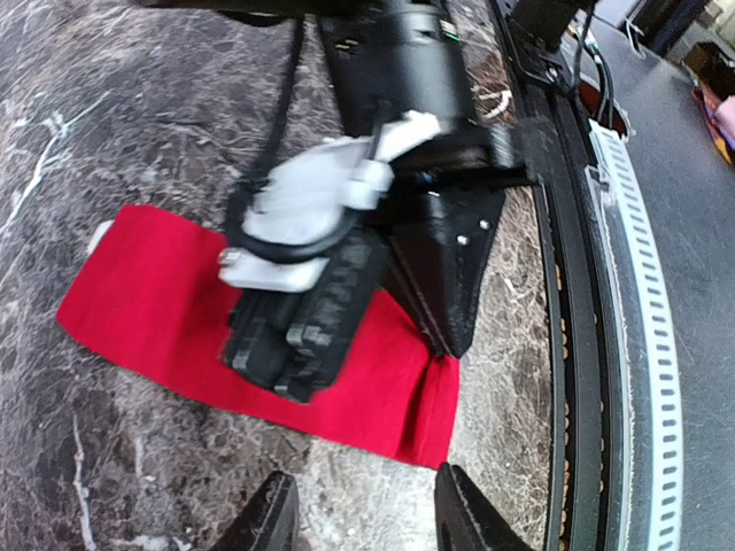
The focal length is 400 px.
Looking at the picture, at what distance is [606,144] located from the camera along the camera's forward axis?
0.977ft

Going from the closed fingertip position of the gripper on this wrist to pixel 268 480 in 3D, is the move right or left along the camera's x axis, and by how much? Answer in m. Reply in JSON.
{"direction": "left", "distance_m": 0.023}

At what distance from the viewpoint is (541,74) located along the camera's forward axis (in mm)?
308

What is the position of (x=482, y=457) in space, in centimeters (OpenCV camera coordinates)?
(6.2, 9.0, 17.6)

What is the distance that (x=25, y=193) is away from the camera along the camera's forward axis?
0.181 metres

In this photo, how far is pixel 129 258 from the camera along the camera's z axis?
17.9 cm

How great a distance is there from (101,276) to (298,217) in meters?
0.138

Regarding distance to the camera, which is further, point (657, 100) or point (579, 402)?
point (657, 100)

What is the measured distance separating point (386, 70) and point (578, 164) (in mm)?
233

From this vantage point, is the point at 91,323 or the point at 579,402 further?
the point at 579,402

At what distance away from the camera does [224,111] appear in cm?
23.0

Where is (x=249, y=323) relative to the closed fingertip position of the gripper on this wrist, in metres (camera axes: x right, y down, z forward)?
(-0.029, -0.040, 0.004)

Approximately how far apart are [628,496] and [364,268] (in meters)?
0.220

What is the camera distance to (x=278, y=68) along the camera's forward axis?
0.257 metres

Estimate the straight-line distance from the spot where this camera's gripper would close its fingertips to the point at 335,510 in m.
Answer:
0.083

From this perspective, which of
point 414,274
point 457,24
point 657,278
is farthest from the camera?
point 457,24

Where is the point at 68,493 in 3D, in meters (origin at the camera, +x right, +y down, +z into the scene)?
(-0.135, 0.100, 0.129)

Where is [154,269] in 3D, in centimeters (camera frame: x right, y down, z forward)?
(-10.2, -0.4, 18.0)

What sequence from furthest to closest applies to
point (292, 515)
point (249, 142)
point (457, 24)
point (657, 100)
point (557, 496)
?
point (657, 100) > point (457, 24) > point (249, 142) > point (557, 496) > point (292, 515)

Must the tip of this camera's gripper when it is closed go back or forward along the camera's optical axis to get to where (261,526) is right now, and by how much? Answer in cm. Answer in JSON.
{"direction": "back", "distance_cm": 2.9}

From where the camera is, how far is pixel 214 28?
0.268 metres

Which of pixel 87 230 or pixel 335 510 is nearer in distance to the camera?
pixel 335 510

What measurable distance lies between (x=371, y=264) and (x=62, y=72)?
0.311 m

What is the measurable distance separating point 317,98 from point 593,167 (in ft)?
0.738

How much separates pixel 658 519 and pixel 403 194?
0.261m

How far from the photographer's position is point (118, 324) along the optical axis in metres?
0.166

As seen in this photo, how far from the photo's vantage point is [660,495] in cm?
17.6
